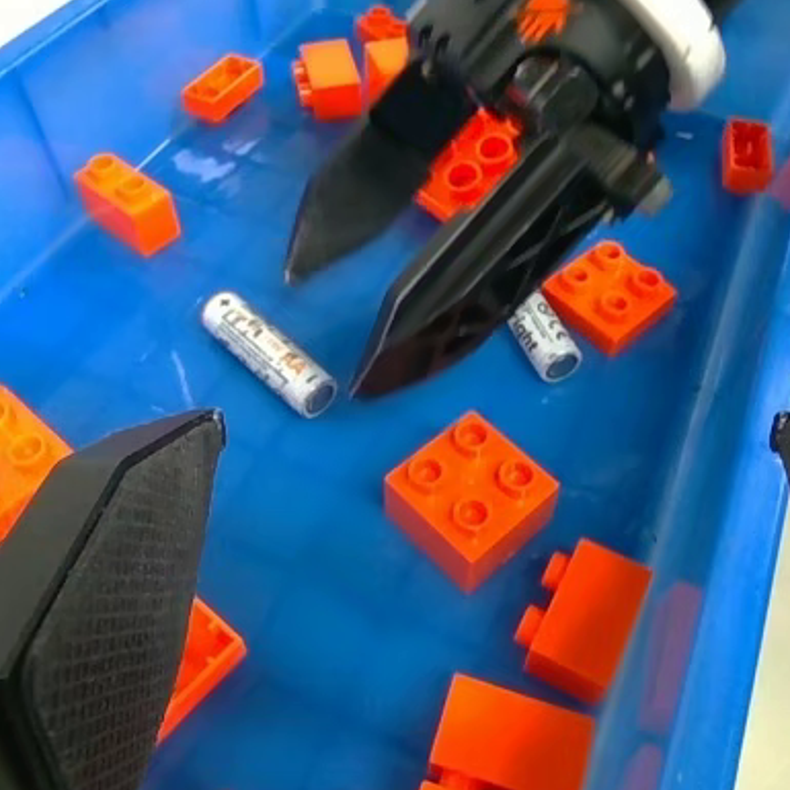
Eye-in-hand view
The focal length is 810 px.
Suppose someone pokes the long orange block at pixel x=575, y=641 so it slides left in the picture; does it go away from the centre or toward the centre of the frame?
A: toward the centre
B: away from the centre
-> A
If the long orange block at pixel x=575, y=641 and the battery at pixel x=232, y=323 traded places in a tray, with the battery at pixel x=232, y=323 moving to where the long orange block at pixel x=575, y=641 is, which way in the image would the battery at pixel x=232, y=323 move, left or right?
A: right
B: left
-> A
